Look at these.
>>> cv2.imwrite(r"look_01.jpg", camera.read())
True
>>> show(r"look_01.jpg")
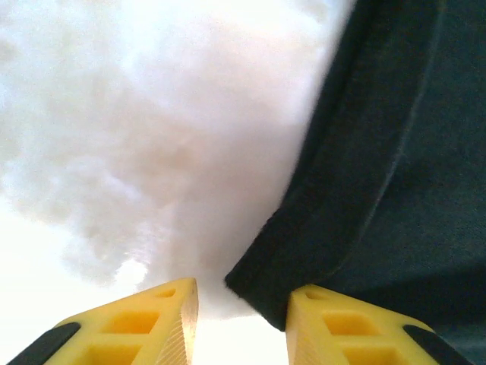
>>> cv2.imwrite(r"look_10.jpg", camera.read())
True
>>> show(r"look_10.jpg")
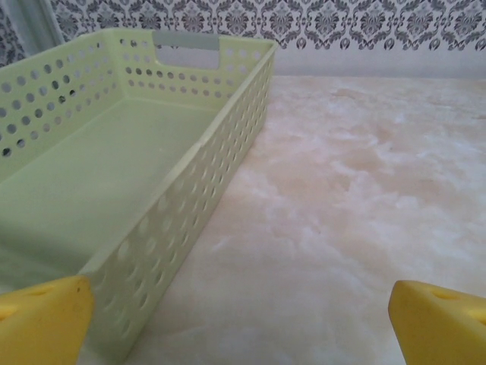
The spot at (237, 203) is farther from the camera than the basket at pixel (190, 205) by 6.5 cm.
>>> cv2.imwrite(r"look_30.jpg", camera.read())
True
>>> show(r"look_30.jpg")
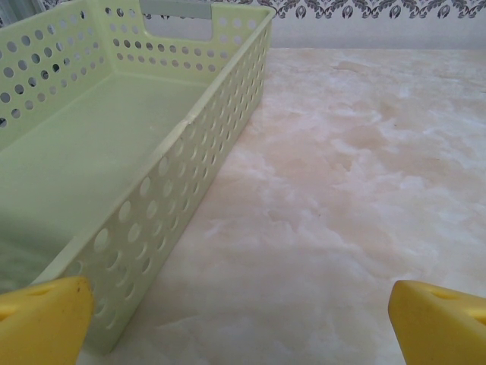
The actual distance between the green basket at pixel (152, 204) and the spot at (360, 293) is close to 12.3 cm.
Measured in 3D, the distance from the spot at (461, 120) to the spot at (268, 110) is 18.2 cm.
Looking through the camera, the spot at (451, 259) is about 17.9 cm away.
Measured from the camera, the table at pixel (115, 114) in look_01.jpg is 10.2 cm away.
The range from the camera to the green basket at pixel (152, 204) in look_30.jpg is 13.7 cm.
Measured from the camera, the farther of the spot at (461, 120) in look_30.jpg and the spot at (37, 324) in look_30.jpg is the spot at (461, 120) in look_30.jpg.
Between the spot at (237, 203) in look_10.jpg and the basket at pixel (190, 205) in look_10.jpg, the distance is 7.1 cm.
